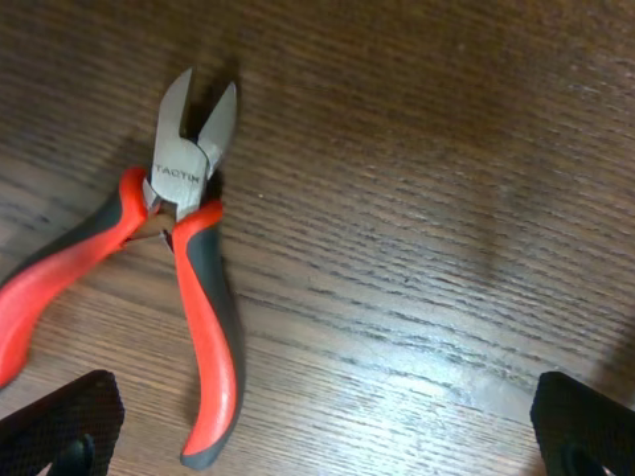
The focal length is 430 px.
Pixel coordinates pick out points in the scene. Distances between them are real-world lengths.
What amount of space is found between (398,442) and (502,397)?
35 mm

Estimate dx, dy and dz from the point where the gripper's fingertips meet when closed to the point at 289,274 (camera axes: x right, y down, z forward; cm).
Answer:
(-0.9, -2.5, 2.3)

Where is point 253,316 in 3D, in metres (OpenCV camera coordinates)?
(-0.018, 0.022, 0.123)

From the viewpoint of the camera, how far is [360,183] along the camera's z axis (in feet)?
0.355

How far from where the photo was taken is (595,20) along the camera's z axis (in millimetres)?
93

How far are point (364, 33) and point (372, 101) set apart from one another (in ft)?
0.049

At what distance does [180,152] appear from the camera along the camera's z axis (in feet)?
0.321

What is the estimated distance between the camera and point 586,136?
10.1 centimetres

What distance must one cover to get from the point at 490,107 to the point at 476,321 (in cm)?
5.8

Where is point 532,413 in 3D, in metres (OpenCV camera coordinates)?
(0.049, 0.040, 0.096)

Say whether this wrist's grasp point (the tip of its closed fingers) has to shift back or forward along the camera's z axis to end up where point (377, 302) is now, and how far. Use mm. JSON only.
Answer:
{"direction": "forward", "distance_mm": 24}

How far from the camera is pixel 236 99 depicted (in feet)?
0.318

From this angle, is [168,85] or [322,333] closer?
[168,85]

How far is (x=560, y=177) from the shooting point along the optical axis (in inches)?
4.13

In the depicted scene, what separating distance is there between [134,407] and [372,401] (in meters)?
0.075

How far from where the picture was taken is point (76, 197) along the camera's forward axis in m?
0.113

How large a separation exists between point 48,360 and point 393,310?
106 millimetres

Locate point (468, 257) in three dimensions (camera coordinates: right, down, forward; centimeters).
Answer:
(4.0, 0.5, 11.3)

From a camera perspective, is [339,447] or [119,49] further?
[339,447]

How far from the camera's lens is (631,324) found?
11.8 centimetres

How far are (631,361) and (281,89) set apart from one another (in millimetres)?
124

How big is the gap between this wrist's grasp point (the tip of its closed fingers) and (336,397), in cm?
3.9

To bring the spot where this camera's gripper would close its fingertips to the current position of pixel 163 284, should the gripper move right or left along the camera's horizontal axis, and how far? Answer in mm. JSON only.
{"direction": "left", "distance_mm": 44}

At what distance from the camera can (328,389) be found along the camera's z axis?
130 millimetres

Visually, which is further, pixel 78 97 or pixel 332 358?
pixel 332 358
